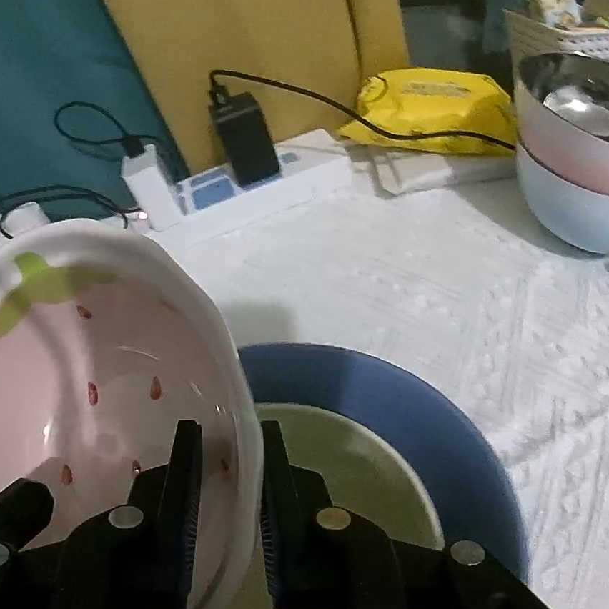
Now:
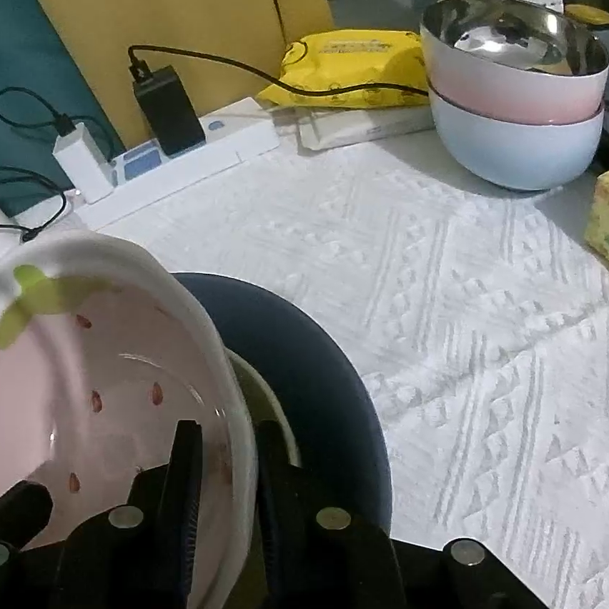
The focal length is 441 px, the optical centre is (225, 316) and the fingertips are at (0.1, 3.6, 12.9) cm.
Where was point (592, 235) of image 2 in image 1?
out of view
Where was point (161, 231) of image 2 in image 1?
[235, 269]
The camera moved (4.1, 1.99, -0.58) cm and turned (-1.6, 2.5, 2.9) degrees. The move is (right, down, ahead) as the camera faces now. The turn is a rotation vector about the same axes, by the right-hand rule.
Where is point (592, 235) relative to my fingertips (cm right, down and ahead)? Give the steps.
In image 1: out of view, so can't triangulate
Depth ≈ 17.8 cm
Right of the camera ≈ 20.3 cm
Down from the camera ≈ -4.5 cm
Offset = (right, down, depth) − fingertips = (20.3, -4.5, 17.8) − (0.1, 3.6, 12.9) = (20.2, -8.1, 4.9) cm
Would the fingertips close on that exact spot? no
